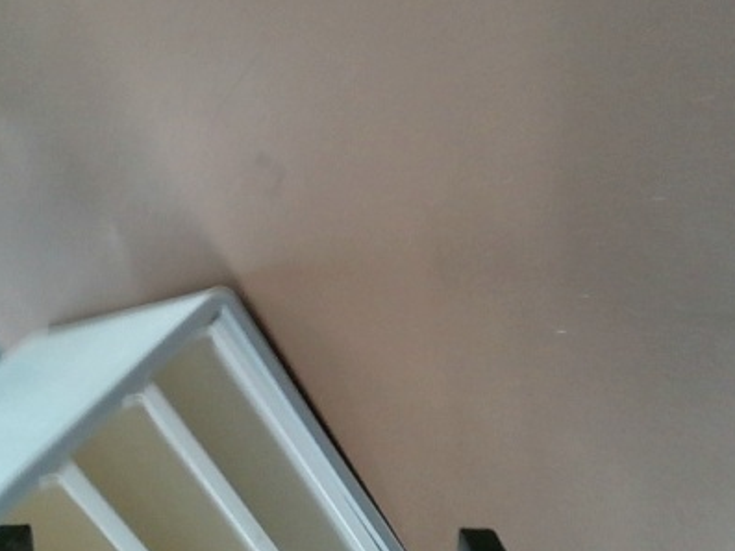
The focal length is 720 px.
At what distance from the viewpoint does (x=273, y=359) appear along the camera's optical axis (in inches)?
19.30

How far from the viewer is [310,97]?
353 millimetres

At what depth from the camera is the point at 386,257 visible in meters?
0.387

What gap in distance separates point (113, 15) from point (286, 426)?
11.24 inches

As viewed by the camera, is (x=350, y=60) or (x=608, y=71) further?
(x=350, y=60)

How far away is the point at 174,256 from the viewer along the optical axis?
501mm

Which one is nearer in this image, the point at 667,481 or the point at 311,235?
the point at 667,481

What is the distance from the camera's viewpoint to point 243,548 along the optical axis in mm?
477

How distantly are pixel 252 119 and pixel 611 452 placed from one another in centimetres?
25.4

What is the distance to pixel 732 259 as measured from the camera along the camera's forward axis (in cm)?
28.6

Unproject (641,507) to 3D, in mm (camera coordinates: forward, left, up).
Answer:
(386, -142, -121)

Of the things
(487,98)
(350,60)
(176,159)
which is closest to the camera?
(487,98)

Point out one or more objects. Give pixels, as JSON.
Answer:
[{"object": "drawer fronts", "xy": [158, 476]}]

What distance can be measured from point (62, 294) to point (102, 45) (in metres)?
0.307

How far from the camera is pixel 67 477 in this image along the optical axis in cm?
37.6

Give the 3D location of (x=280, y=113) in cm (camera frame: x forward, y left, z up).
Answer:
(37.0, 4.5, 8.3)

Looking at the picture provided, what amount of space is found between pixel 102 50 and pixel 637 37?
0.990ft

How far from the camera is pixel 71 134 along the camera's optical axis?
19.21 inches
